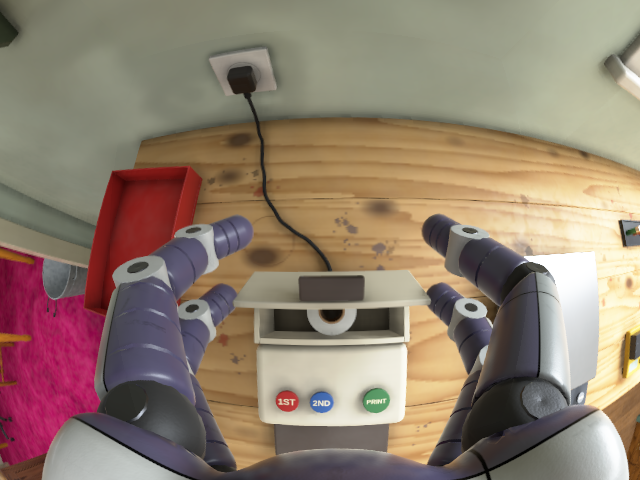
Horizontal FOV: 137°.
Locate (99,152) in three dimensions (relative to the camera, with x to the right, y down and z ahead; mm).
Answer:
(-533, -212, 469)

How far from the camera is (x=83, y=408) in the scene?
1.066m

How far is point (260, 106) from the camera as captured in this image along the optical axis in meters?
0.410

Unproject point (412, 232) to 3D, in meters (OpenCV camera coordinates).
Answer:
(0.140, -0.011, 0.389)

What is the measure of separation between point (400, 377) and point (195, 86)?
486 mm

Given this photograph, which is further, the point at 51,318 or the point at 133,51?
the point at 51,318

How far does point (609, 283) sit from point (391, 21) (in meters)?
0.679

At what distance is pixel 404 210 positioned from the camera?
1.303 ft

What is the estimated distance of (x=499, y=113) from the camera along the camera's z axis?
0.381 m

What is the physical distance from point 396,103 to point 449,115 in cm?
10.8

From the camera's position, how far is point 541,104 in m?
0.327

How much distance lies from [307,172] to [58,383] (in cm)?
237.8

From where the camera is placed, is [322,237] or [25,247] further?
[25,247]

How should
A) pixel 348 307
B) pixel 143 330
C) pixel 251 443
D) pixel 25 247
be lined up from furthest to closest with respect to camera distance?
1. pixel 25 247
2. pixel 251 443
3. pixel 348 307
4. pixel 143 330

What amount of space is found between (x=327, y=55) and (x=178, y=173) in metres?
0.300

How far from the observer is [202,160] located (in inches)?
17.12

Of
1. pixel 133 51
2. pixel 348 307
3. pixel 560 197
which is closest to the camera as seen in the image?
pixel 348 307

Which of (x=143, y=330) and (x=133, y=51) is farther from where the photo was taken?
(x=133, y=51)

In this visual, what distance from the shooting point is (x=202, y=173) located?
42.8 centimetres

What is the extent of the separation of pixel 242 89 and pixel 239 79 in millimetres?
20

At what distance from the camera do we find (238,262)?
1.277 feet

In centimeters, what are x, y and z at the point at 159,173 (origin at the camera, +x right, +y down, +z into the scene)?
(-27.9, -11.6, 39.9)

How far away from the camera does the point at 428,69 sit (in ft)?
1.035
